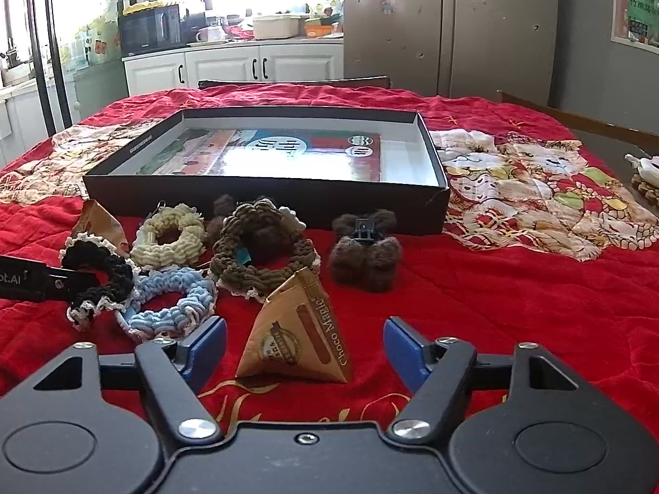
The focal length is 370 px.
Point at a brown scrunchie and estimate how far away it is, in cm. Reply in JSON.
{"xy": [244, 280], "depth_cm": 21.1}
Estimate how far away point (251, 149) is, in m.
0.410
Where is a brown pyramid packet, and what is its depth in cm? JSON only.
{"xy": [296, 337], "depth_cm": 16.1}
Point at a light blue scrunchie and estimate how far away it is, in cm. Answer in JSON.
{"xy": [192, 309], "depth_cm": 18.6}
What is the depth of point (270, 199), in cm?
26.9
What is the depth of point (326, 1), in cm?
173.8
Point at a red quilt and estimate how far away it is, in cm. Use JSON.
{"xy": [514, 291], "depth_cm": 21.2}
